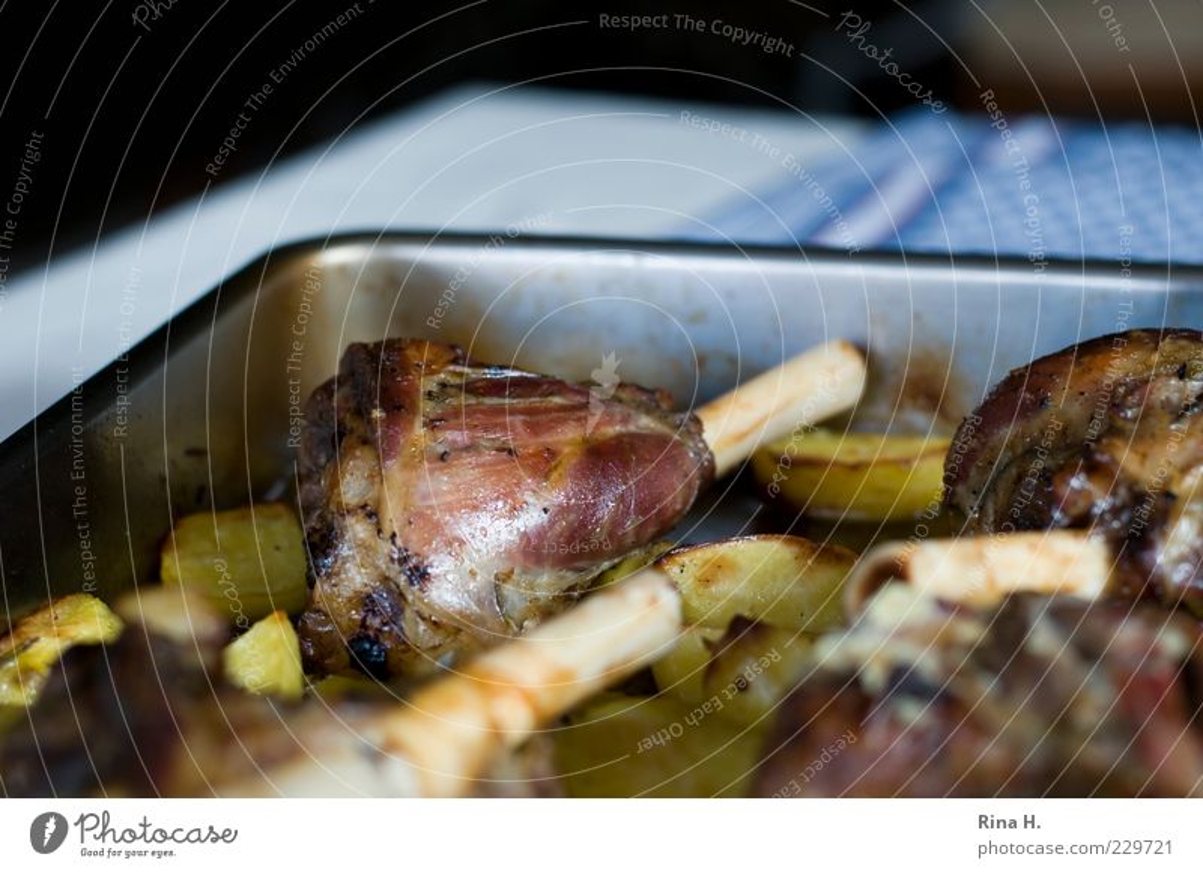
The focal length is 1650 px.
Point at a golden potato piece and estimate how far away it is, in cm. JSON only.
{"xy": [653, 750], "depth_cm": 36.7}
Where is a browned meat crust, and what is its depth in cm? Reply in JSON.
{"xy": [472, 499], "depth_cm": 40.3}
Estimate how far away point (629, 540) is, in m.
0.424
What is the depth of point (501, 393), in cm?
42.9
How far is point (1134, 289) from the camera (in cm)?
49.0
